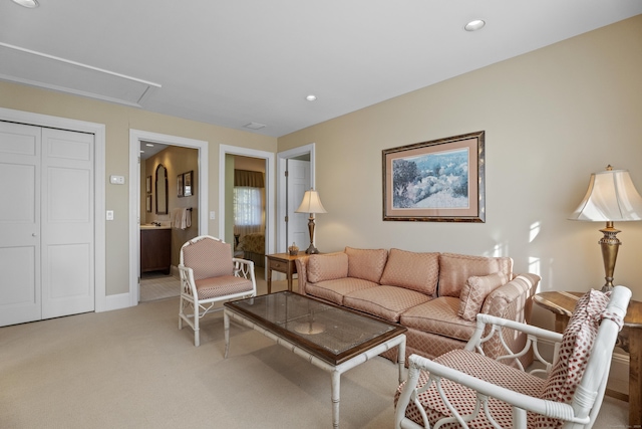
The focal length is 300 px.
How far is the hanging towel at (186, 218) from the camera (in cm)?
528.1
